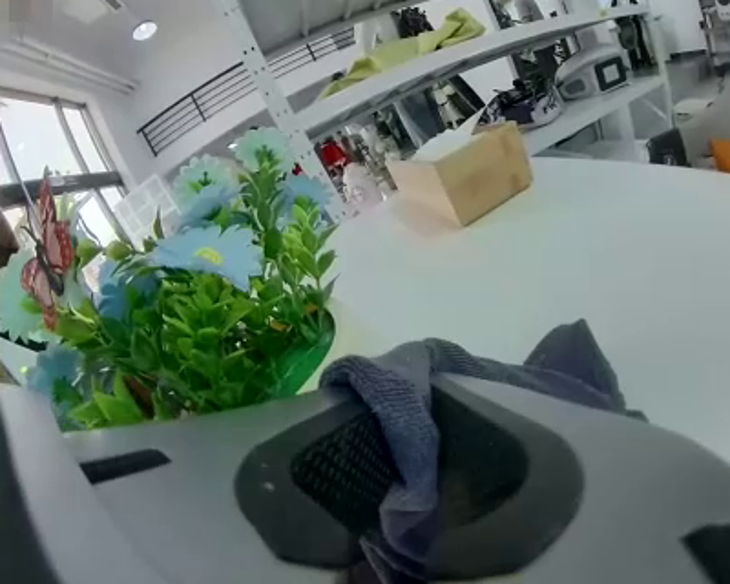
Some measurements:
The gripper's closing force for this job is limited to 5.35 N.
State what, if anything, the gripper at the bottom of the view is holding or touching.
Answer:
A greyish-blue cloth is draped over the gripper and touching it.
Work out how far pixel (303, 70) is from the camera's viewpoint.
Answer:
578.6 centimeters
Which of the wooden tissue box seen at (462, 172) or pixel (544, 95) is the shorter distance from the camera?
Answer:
The wooden tissue box seen at (462, 172)
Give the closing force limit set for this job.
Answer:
The closing force limit is 5.35 N.
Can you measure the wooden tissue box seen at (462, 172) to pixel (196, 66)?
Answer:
849.2 centimeters
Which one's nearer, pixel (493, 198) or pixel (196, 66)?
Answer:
Pixel (493, 198)
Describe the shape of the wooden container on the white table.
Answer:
Rectangular box
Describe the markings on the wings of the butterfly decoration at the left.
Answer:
The reddish wings have dark vein-like lines and dark edges.
